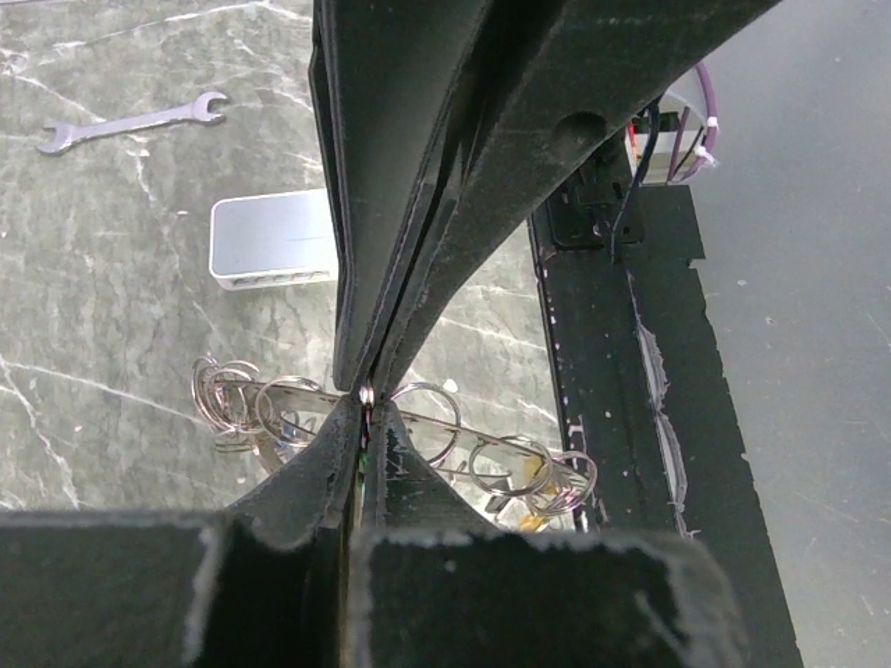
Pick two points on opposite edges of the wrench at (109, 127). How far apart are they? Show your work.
Actual size ≈ 14.0 cm
Opposite edges: (53, 138), (208, 109)
Size in the image = √((208 − 53)² + (138 − 109)²) = 158 px
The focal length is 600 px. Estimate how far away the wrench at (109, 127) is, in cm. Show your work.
Distance from the camera = focal length × actual size ÷ size in the image = 600 × 14.0 ÷ 158 = 53.2 cm
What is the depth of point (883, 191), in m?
0.465
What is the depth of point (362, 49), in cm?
7.7
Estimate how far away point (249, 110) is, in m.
0.530
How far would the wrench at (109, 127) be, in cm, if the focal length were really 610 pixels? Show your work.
Distance from the camera = focal length × actual size ÷ size in the image = 610 × 14.0 ÷ 158 = 54.1 cm
